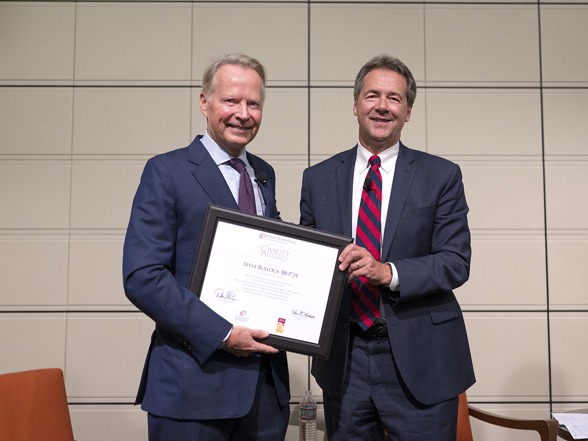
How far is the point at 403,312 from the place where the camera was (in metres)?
1.71

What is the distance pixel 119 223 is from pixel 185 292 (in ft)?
6.90

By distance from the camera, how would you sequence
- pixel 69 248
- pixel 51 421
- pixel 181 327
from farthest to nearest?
pixel 69 248 → pixel 51 421 → pixel 181 327

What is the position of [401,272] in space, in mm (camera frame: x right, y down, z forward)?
(398, 193, 1633)

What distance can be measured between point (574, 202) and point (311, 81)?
2.19m

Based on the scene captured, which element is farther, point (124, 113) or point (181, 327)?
point (124, 113)

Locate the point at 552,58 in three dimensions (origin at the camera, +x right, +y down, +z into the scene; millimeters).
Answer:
(1986, -1251, 3414)

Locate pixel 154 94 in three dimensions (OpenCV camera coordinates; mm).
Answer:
(-1056, -955, 3291)

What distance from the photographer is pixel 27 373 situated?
204cm

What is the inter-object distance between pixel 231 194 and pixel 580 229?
9.78 ft

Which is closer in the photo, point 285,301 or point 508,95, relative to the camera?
point 285,301

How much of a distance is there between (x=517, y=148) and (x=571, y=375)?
1.73 m

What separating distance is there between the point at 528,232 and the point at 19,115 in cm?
394

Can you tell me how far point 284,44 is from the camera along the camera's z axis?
3.34 meters

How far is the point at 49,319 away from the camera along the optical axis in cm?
319

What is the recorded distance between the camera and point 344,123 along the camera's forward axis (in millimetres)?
3324

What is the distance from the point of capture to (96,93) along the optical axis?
3288 millimetres

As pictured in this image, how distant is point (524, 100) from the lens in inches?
133

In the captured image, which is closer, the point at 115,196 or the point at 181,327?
the point at 181,327

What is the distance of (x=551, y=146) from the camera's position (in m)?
3.38

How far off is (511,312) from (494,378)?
0.50 metres

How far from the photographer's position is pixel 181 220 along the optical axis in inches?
59.2

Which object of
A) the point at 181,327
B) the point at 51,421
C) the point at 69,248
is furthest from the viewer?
the point at 69,248
